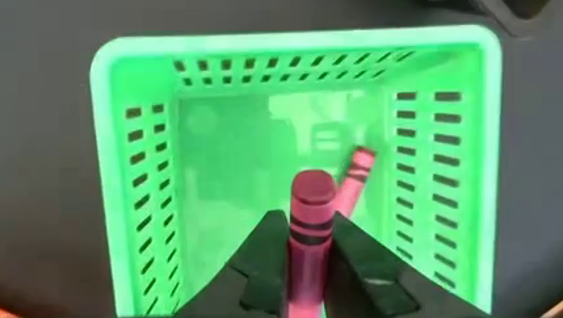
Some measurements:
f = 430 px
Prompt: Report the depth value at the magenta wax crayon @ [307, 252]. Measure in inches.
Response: 3.5

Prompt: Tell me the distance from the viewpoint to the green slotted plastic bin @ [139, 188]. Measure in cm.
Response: 12.8

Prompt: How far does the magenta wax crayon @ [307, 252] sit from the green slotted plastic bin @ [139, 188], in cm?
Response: 6.4

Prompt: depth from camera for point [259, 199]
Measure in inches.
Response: 7.0

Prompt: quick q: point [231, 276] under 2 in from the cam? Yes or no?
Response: no

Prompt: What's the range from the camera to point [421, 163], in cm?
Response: 15.6

